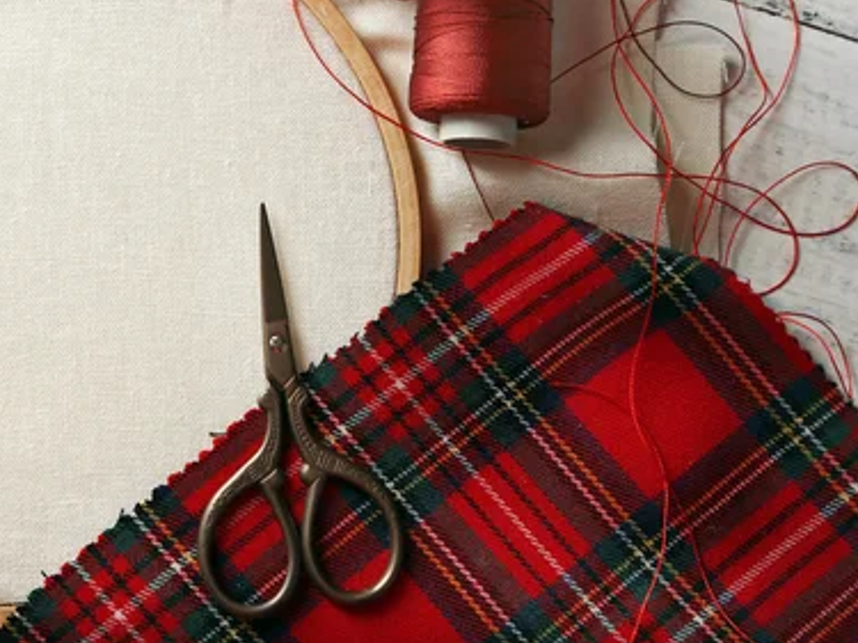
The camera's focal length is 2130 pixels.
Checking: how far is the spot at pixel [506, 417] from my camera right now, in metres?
0.517 metres or so.
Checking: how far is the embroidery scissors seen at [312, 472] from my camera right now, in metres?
0.505 metres or so.
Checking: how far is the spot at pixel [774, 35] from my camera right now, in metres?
0.564 metres or so.
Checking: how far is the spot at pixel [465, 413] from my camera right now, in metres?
0.517 metres or so.
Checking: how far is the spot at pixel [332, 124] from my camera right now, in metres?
0.523 metres or so.
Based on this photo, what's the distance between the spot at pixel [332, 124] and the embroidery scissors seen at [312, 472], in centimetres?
The distance is about 8.5 centimetres.
